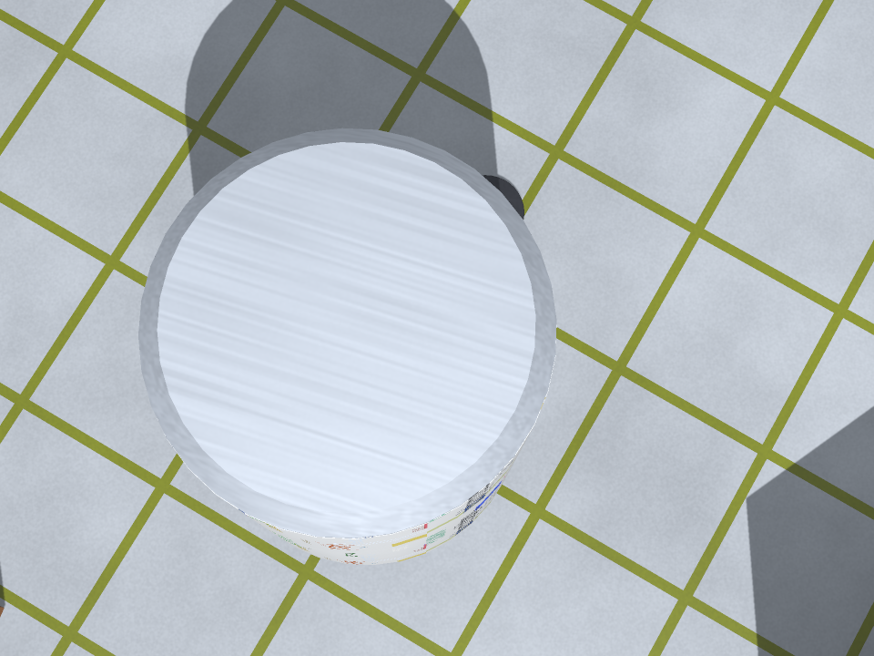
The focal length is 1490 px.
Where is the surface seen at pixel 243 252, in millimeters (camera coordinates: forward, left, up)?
(262, 34, 13)

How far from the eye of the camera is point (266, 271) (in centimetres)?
26.1

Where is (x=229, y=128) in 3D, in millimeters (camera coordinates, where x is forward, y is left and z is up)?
(382, 53, 51)

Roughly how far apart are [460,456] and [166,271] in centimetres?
6.1

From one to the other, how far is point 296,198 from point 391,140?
0.066 feet

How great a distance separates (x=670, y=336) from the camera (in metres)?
0.372

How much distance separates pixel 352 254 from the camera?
262 mm

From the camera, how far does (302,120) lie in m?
0.383

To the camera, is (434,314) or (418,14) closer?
(434,314)

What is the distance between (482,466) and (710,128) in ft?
0.526

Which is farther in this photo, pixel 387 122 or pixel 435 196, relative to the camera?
pixel 387 122

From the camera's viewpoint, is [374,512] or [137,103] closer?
[374,512]

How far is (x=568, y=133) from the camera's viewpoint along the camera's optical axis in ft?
1.255

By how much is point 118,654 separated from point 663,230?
169mm

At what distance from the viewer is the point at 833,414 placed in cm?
36.9

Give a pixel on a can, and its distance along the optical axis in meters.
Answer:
(350, 342), 0.259 meters

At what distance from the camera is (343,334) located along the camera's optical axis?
0.259 meters

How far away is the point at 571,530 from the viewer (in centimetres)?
36.2
